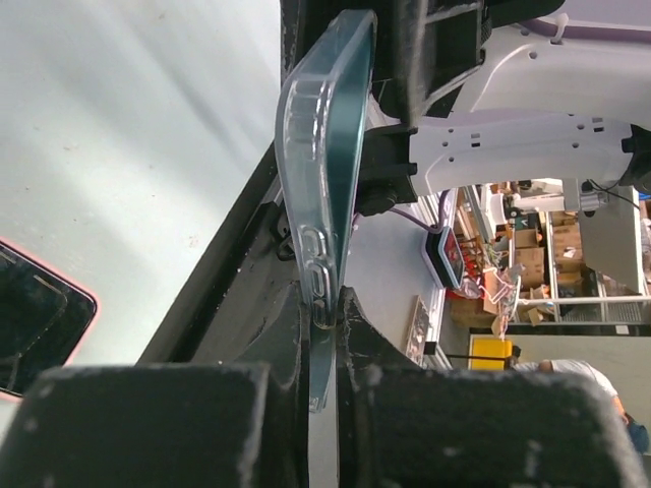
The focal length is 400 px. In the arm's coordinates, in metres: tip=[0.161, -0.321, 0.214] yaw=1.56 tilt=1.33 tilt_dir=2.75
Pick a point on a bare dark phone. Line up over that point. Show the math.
Bare dark phone: pixel (46, 312)
Going straight down, the gripper lands at: (71, 315)
Gap right in the image ≈ -0.015 m
Gap up in the image ≈ 0.002 m
Image right, in the arm's axes = (cos(yaw), sin(yaw)) = (cos(1.56), sin(1.56)) = (0.011, 1.000)
Image up, in the arm's axes = (-sin(yaw), cos(yaw)) = (-1.000, 0.011)
Move = gap right × image right + gap up × image up = -0.015 × (0.011, 1.000) + 0.002 × (-1.000, 0.011) = (-0.002, -0.015) m
Target = tip + move = (0.161, -0.321) + (-0.002, -0.015) = (0.159, -0.336) m
Length of the move = √((-0.002)² + (-0.015)²) = 0.015 m
Lined up to begin with (within 0.02 m)? 0.015 < 0.02, so yes
